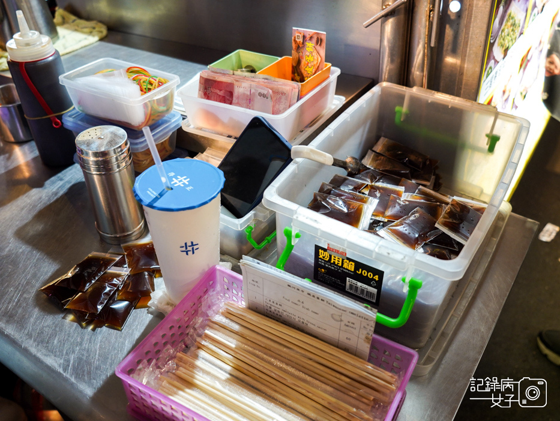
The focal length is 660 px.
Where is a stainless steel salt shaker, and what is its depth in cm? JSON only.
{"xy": [110, 182], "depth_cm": 78.5}
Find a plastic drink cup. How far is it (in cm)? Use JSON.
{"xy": [183, 220], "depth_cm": 64.9}
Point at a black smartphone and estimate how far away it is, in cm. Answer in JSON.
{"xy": [252, 166], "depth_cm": 81.3}
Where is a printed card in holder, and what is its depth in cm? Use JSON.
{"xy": [308, 307], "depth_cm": 67.1}
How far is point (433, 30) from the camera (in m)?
0.893
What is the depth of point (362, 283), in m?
0.712
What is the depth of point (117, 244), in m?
0.857
